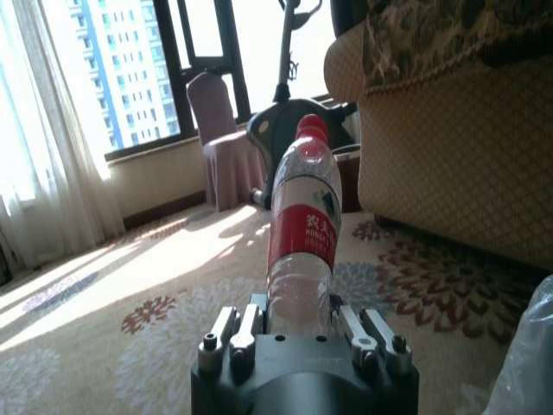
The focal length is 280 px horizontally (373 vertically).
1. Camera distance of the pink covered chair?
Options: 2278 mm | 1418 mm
2278 mm
